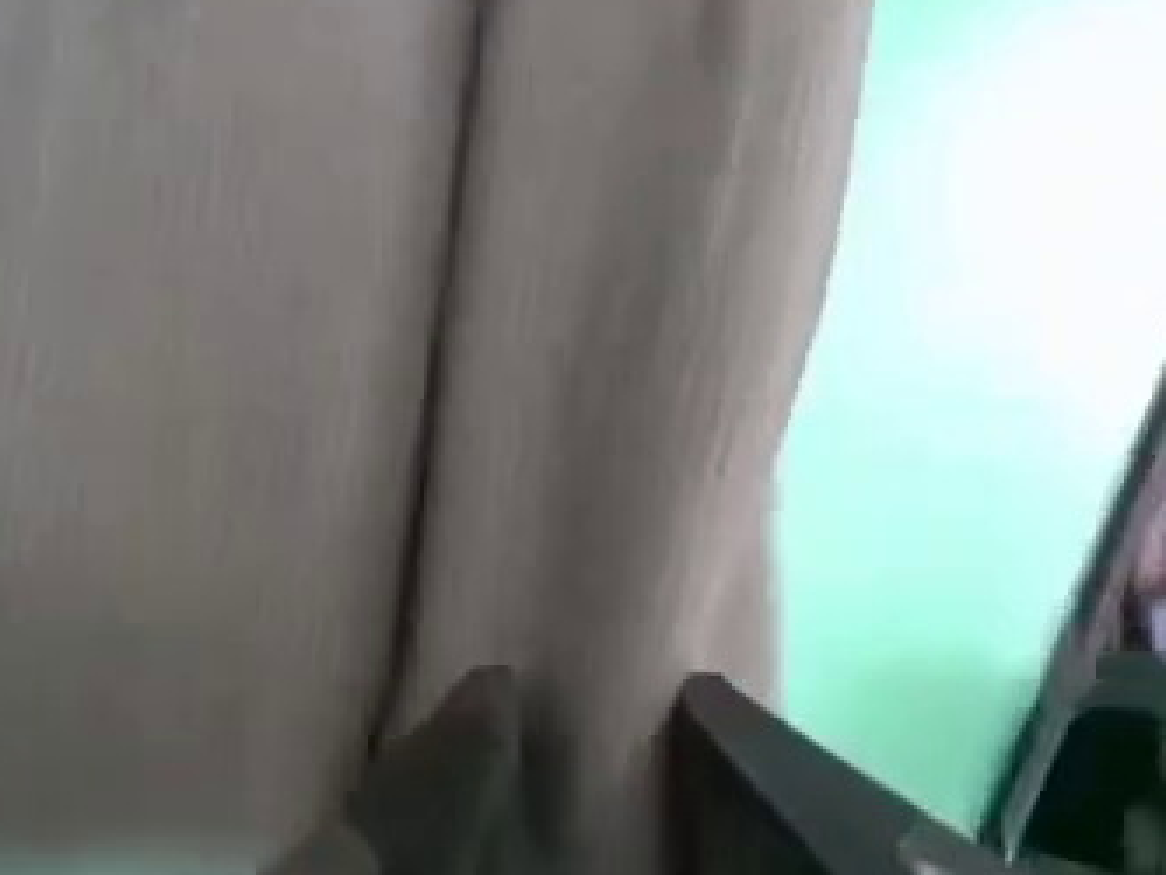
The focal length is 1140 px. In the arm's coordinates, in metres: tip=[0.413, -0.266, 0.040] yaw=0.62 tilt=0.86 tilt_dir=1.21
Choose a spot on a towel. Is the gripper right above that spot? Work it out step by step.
Towel: at (568, 789)
Going straight down, the gripper lands at: (399, 720)
Offset right in the picture ≈ -0.011 m, ignoring height (the point only appears right of the landing spot because of the viewpoint)
Offset up in the picture ≈ -0.003 m
Picture right, in the arm's axes = (cos(yaw), sin(yaw)) = (cos(0.62), sin(0.62)) = (0.814, 0.581)
Picture up, in the arm's axes = (-sin(yaw), cos(yaw)) = (-0.581, 0.814)
Move = offset right × picture right + offset up × picture up = -0.011 × (0.814, 0.581) + (-0.003) × (-0.581, 0.814) = (-0.007, -0.009) m
Goal = tip + move = (0.413, -0.266) + (-0.007, -0.009) = (0.406, -0.275) m
Distance to move = √((-0.007)² + (-0.009)²) = 0.011 m
Lined up (within 0.02 m)? 0.011 < 0.02, so yes
